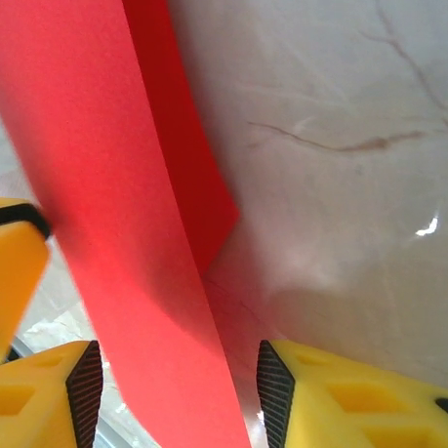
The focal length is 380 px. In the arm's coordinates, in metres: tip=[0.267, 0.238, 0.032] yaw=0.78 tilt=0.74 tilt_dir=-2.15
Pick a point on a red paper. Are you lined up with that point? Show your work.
Red paper: at (51, 42)
Where the gripper would land if lowered vertically: (216, 322)
Gap right in the picture ≈ -0.055 m
Gap up in the picture ≈ 0.063 m
Picture right, in the arm's axes = (cos(yaw), sin(yaw)) = (cos(0.78), sin(0.78)) = (0.711, 0.703)
Picture up, in the arm's axes = (-sin(yaw), cos(yaw)) = (-0.703, 0.711)
Move = gap right × picture right + gap up × picture up = -0.055 × (0.711, 0.703) + 0.063 × (-0.703, 0.711) = (-0.083, 0.006) m
New position = tip + move = (0.267, 0.238) + (-0.083, 0.006) = (0.184, 0.244) m
Length of the move = √((-0.083)² + 0.006²) = 0.083 m
Lined up (within 0.02 m)? 0.083 ≥ 0.02, so no
